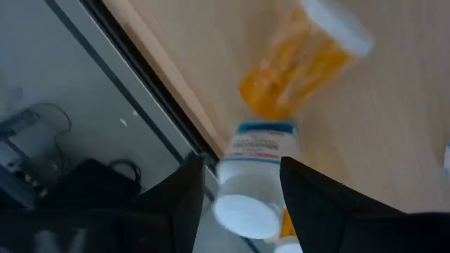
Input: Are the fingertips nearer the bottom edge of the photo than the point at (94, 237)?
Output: No.
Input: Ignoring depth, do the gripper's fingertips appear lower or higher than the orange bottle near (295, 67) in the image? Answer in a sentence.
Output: The gripper's fingertips are lower in the image.
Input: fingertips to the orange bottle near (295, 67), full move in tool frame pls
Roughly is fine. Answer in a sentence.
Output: I'd say 0.03 m right, 0.05 m up and 0.03 m forward.
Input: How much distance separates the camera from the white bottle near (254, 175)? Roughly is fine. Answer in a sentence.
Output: The white bottle near (254, 175) sits about 0.14 m away.
